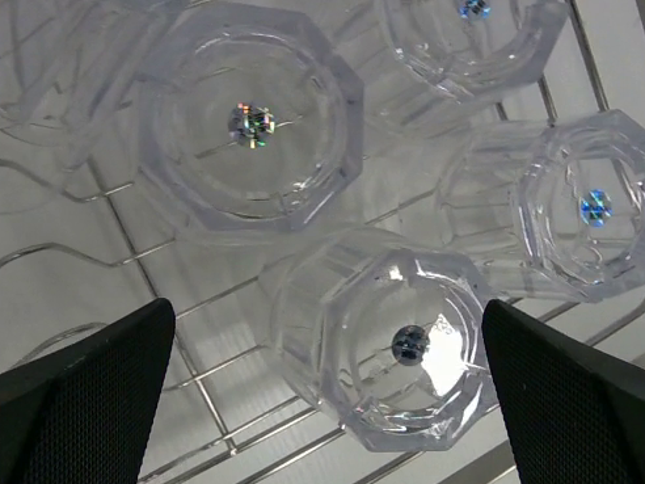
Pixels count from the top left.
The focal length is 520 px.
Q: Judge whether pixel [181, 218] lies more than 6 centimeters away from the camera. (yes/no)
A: yes
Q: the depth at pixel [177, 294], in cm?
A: 25.0
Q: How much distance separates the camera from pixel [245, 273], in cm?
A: 25.7
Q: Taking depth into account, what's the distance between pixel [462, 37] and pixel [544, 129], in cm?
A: 4.3
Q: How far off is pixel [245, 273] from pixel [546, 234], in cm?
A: 14.3
